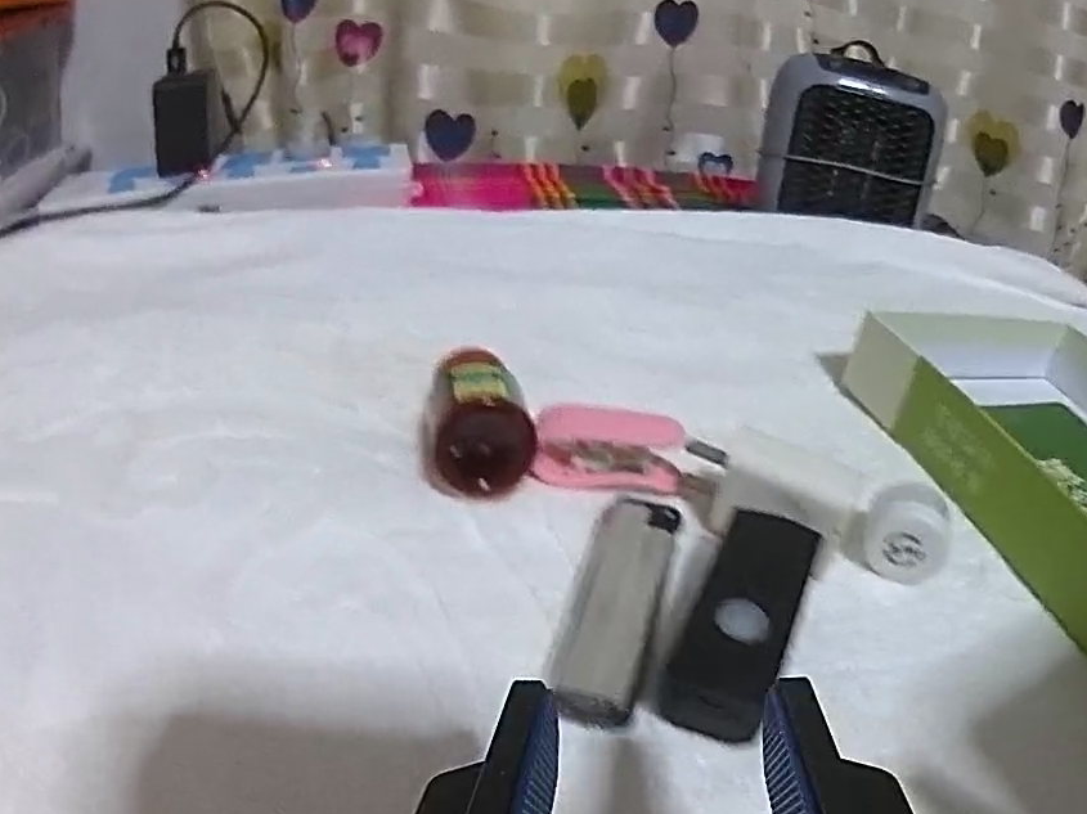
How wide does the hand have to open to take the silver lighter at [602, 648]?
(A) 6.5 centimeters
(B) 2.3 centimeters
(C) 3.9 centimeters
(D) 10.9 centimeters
(B)
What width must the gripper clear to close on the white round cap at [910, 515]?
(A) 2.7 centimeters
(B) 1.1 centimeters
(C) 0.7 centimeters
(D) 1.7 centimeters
(A)
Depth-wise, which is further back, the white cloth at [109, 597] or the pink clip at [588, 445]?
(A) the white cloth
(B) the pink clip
(B)
